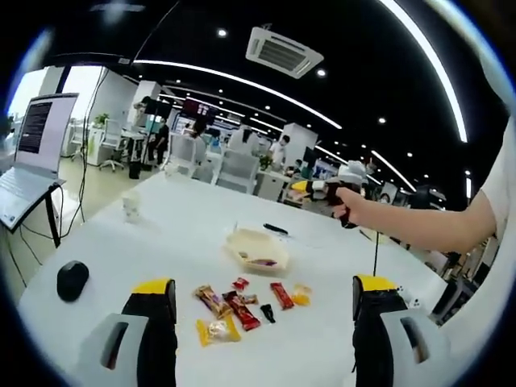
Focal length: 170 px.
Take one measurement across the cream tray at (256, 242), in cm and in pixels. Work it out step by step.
Actual size ≈ 20.5 cm
Opposite edges: (225, 243), (289, 257)
Size in the image = √((289 − 225)² + (257 − 243)²) = 66 px
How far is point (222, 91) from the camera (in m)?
4.619
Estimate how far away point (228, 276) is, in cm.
39.0
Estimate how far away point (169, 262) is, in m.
0.349
